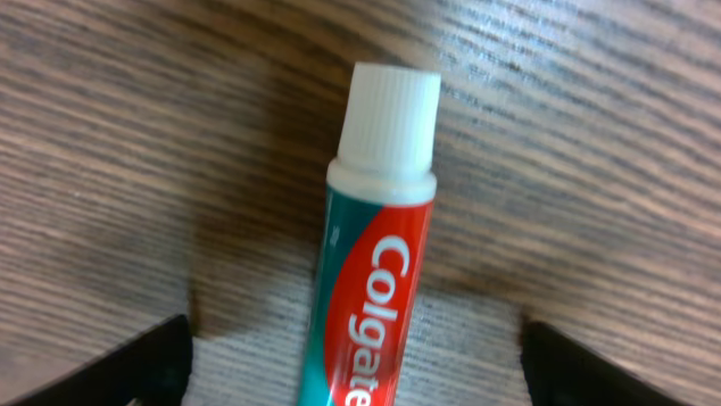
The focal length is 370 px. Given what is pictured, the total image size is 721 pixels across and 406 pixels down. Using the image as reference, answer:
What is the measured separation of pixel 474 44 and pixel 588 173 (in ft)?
0.13

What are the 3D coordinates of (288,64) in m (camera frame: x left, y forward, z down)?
(0.015, 0.078, -0.029)

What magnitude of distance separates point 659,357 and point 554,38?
0.295 ft

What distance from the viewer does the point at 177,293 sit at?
0.317ft

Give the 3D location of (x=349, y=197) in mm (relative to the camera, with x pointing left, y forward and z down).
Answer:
(2, 67, -1)

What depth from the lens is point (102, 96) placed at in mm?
81

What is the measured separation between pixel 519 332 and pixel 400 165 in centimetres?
6.3

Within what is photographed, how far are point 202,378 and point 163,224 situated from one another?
1.87 inches

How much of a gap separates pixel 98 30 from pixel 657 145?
0.406 ft

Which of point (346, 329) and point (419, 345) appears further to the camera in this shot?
point (419, 345)

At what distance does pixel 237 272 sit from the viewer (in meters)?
0.09

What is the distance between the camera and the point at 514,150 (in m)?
0.08

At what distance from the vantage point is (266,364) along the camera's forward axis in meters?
0.10

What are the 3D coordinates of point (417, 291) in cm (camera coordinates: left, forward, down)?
(-1.5, 9.5, 2.3)

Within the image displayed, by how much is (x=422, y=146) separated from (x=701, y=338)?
0.10 m

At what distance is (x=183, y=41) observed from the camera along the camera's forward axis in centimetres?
7.7

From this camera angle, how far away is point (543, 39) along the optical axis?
0.08m

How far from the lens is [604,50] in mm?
76

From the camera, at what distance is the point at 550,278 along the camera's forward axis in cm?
9.3

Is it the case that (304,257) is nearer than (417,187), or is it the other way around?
(417,187)
